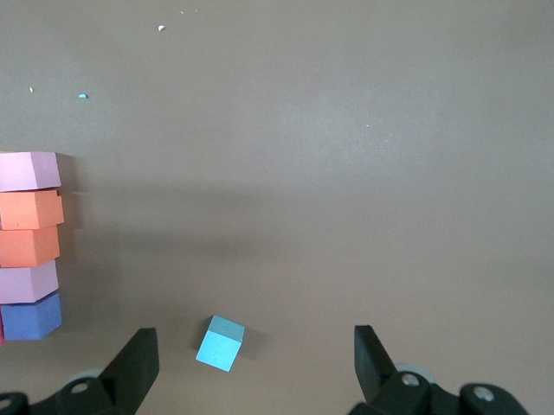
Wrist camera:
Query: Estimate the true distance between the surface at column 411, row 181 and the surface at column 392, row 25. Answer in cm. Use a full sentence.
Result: The distance from the surface at column 411, row 181 to the surface at column 392, row 25 is 26.0 cm.
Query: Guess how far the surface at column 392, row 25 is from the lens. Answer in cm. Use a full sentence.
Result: The surface at column 392, row 25 sits 54.3 cm from the camera.
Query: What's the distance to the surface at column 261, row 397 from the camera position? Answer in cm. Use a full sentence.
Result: The estimated depth of the surface at column 261, row 397 from the camera is 63.7 cm.
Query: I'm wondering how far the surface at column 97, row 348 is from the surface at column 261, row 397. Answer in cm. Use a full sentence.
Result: Going straight from the surface at column 261, row 397 to the surface at column 97, row 348 covers 32.4 cm.
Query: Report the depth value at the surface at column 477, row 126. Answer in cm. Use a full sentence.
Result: The surface at column 477, row 126 sits 56.4 cm from the camera.
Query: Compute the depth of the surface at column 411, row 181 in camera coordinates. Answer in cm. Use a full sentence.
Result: In this image, the depth of the surface at column 411, row 181 is roughly 57.7 cm.
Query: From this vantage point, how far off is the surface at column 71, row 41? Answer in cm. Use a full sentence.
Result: The scene depth at the surface at column 71, row 41 is 54.6 cm.
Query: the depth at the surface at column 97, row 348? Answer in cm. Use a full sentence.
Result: The surface at column 97, row 348 sits 62.3 cm from the camera.
